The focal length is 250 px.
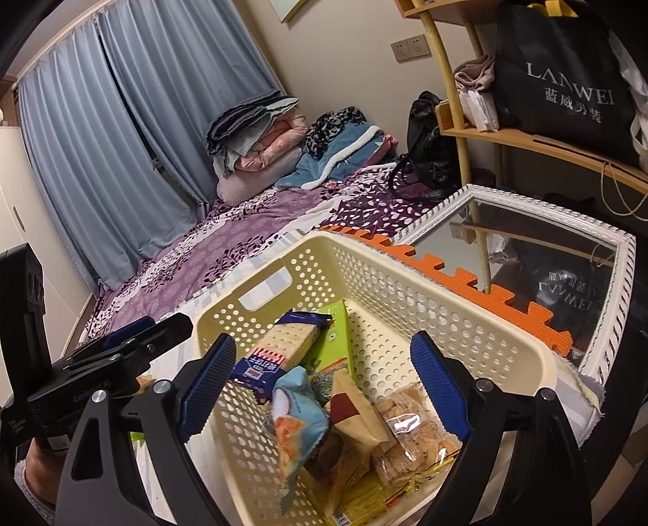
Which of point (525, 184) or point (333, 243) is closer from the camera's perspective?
point (333, 243)

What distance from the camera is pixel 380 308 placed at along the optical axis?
0.855ft

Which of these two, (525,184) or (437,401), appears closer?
(437,401)

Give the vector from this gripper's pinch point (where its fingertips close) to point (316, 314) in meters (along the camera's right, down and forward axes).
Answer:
(-0.009, 0.015, 0.138)

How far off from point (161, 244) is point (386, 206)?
55.14 inches

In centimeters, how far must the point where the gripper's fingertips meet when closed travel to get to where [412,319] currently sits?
11.3

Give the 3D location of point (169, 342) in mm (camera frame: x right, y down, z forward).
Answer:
(-97, 48, 131)

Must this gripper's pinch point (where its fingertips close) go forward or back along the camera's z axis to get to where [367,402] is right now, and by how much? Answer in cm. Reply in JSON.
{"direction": "forward", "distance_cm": 2.4}

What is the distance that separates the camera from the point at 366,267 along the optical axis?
24.2 centimetres

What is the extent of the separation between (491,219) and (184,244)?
1.408 m

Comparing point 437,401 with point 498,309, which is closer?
point 437,401

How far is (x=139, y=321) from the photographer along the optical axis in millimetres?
197

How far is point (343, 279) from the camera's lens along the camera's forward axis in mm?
318

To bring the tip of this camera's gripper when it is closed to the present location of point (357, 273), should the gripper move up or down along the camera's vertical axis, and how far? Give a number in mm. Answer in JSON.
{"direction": "up", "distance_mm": 29}

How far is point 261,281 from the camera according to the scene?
11.40 inches

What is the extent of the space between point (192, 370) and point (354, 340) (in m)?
0.228

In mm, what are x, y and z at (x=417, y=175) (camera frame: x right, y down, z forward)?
(316, -306, 758)

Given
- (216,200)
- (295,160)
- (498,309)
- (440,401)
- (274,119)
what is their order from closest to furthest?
(440,401), (498,309), (274,119), (295,160), (216,200)

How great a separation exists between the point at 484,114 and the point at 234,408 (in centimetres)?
63.8

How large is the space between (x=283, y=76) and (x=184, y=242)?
1316mm

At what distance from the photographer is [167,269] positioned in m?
1.073

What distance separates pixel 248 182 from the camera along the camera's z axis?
1.285m

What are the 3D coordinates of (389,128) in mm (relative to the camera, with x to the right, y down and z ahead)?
(307, -650, 1010)

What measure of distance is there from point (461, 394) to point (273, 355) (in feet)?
0.595

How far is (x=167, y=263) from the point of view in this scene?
3.742ft

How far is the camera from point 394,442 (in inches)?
5.54

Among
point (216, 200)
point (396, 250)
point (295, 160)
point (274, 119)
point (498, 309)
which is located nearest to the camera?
point (498, 309)
